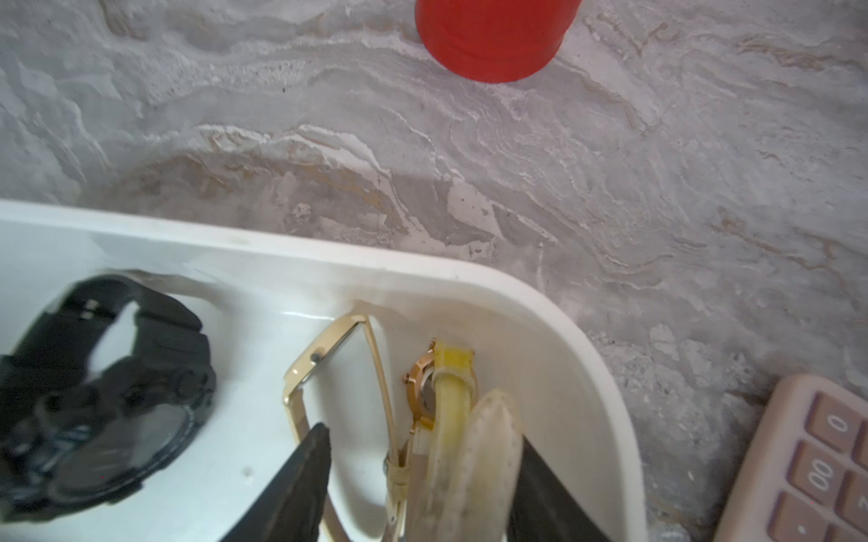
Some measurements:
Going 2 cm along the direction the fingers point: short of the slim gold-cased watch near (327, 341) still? yep
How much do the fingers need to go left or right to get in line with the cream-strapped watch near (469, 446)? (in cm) 1.1 to the right
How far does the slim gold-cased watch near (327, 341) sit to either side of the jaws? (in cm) 3.7 to the left
